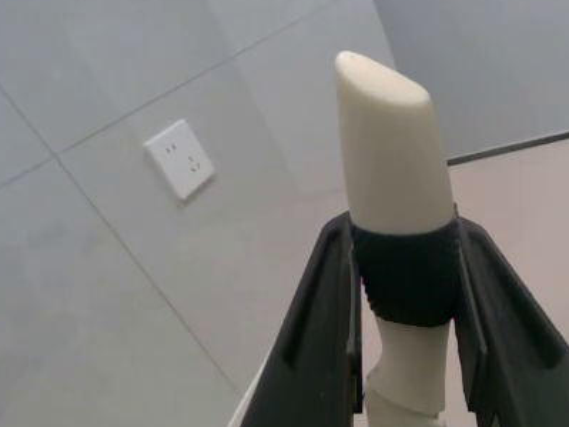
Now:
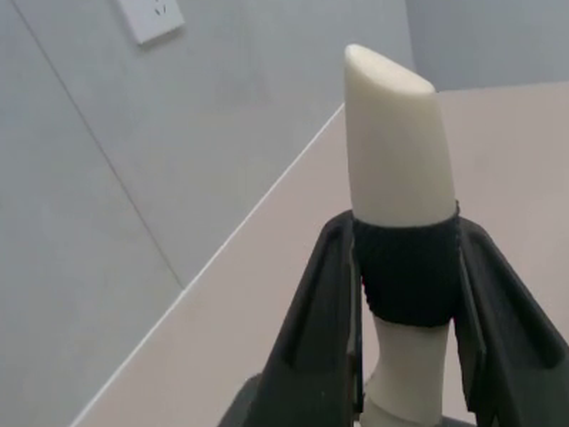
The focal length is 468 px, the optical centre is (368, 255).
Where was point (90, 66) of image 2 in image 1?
[146, 229]
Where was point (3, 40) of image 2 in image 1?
[83, 231]
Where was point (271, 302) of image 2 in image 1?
hidden
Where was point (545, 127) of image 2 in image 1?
[545, 192]
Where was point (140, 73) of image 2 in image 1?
[185, 223]
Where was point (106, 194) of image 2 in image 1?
[169, 331]
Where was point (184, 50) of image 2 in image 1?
[217, 192]
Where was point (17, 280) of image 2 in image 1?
[109, 421]
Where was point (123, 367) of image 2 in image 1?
out of view
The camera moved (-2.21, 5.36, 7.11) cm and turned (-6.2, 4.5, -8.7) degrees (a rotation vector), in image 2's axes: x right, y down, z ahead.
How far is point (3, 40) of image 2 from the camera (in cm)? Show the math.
Same point in image 1: (83, 231)
Lens distortion: too large to triangulate
Depth: about 37.8 cm
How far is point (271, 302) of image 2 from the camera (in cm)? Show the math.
Same point in image 1: hidden, so can't triangulate
Depth: about 57.4 cm
